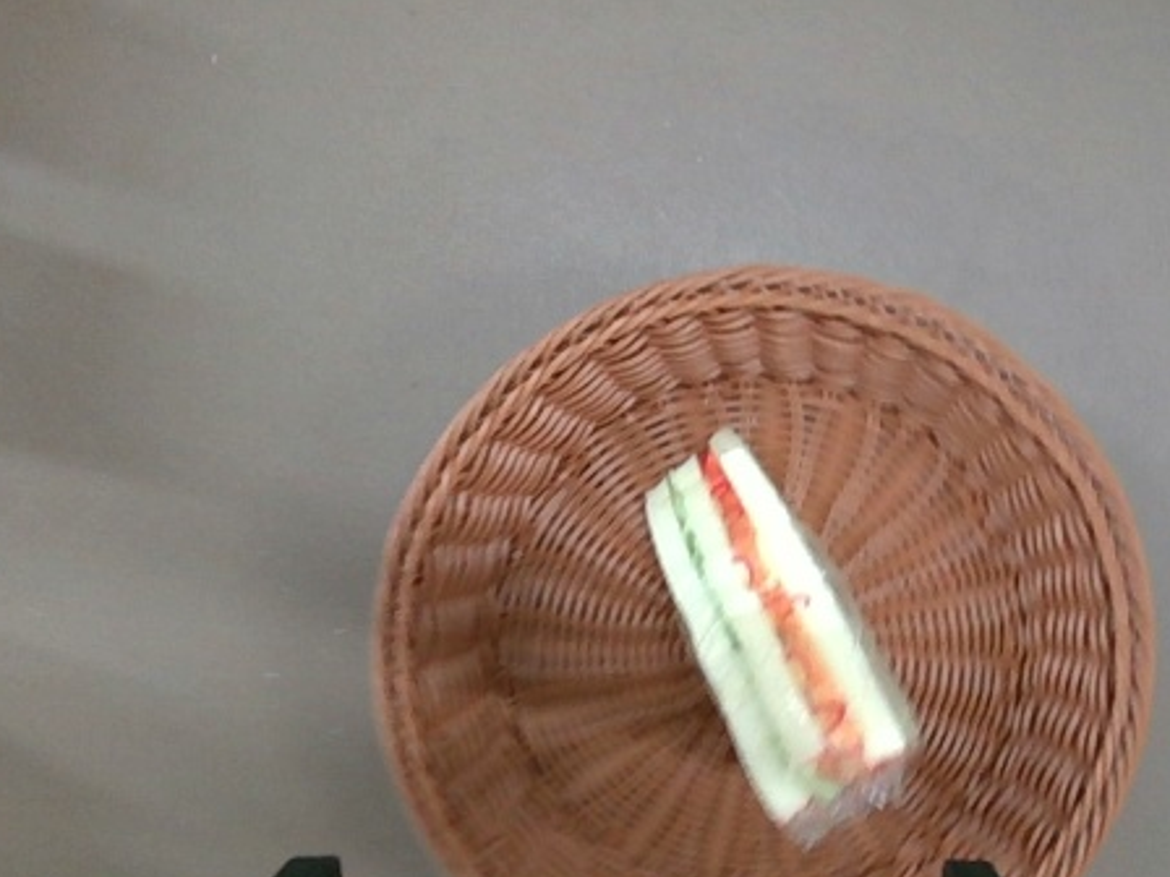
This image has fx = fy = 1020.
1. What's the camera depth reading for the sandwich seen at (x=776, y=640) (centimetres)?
~33.3 centimetres
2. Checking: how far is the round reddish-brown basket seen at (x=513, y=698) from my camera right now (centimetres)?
~42.4 centimetres
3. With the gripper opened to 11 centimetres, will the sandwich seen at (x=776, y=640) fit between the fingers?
Yes
